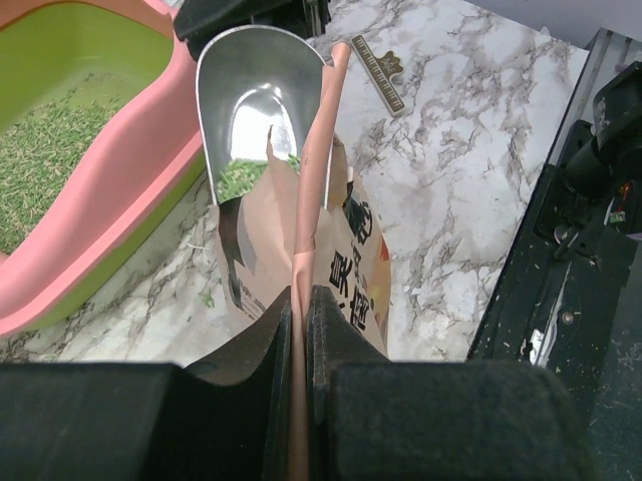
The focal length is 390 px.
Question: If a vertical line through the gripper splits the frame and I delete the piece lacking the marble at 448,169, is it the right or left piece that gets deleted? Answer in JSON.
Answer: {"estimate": "left"}

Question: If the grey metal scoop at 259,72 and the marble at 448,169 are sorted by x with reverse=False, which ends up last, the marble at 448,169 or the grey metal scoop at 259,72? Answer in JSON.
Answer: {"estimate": "the marble"}

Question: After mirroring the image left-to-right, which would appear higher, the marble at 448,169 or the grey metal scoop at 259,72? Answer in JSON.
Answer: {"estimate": "the grey metal scoop"}

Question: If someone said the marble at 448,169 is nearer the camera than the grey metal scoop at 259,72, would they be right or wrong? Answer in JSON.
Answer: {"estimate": "wrong"}

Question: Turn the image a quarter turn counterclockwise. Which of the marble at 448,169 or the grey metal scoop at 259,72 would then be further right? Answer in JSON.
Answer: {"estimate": "the marble"}

